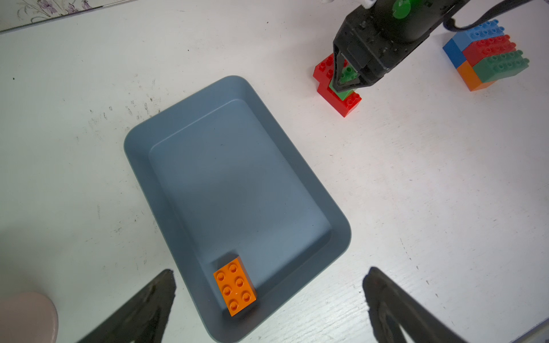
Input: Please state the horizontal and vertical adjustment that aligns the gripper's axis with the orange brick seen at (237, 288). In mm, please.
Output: 39 left, 126 down
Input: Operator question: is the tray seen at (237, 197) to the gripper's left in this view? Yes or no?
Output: Yes.
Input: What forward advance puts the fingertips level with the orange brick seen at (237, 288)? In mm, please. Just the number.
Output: 76
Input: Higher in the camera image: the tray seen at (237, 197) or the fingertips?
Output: The tray seen at (237, 197).
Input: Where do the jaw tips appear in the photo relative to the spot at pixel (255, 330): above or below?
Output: Above.
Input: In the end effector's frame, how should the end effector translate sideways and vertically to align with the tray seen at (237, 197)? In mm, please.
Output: 48 left, 68 down
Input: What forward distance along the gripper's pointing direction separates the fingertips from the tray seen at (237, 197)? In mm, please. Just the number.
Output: 163
